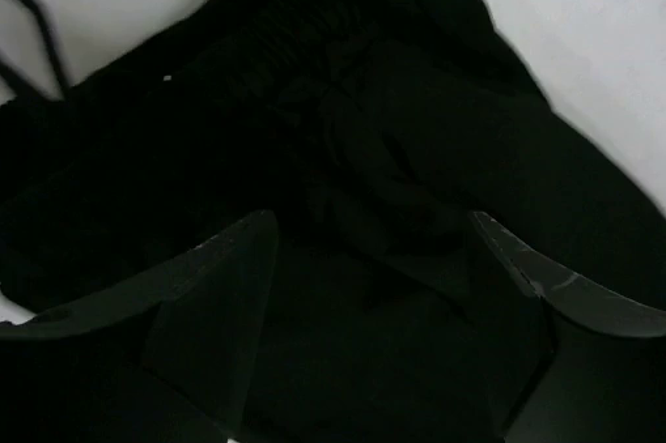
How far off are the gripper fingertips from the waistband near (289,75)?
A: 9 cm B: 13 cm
A
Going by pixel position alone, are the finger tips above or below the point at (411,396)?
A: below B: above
B
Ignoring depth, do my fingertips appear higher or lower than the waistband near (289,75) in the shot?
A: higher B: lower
B
